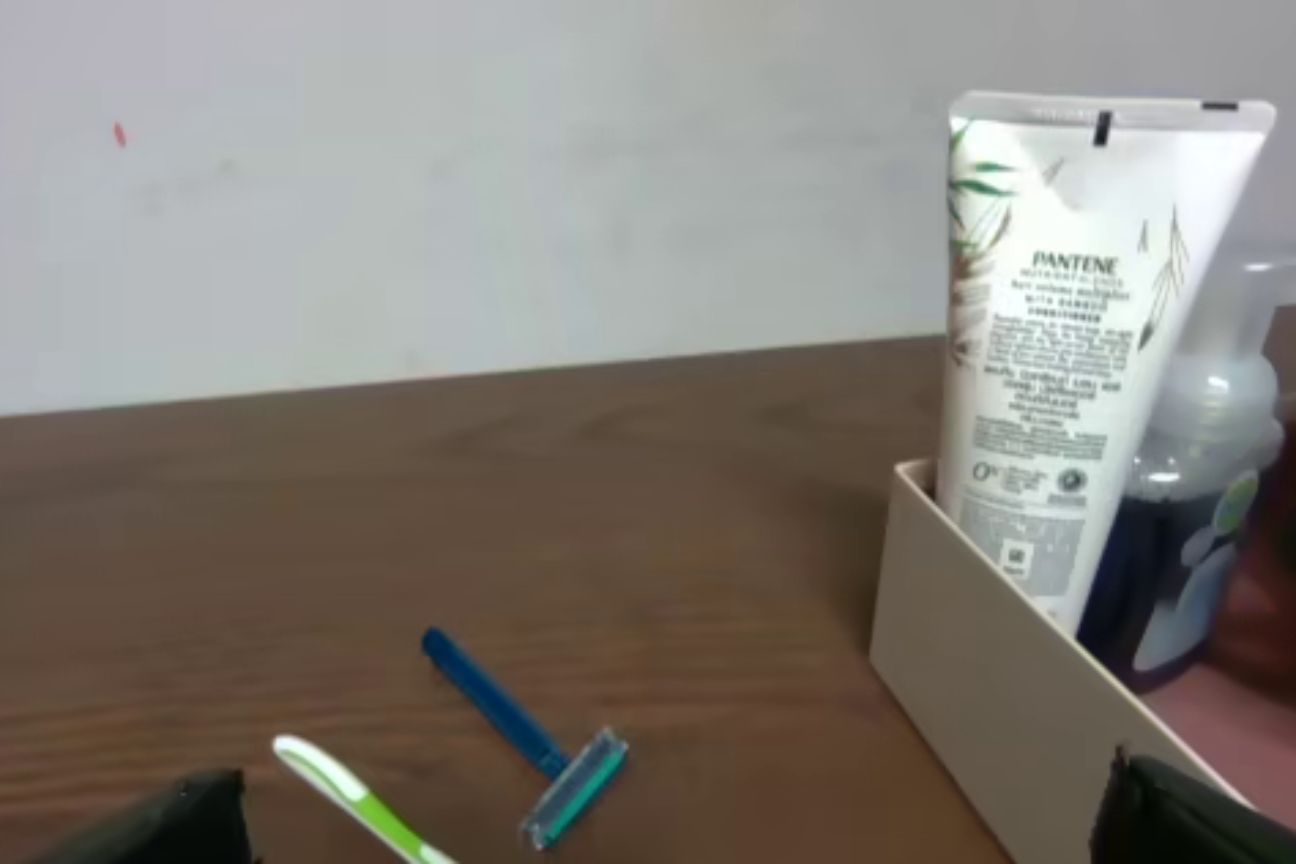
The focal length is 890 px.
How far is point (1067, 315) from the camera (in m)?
0.243
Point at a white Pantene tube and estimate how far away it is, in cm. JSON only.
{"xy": [1059, 359], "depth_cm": 24.7}
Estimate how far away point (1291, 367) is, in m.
0.590
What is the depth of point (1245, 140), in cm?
21.3
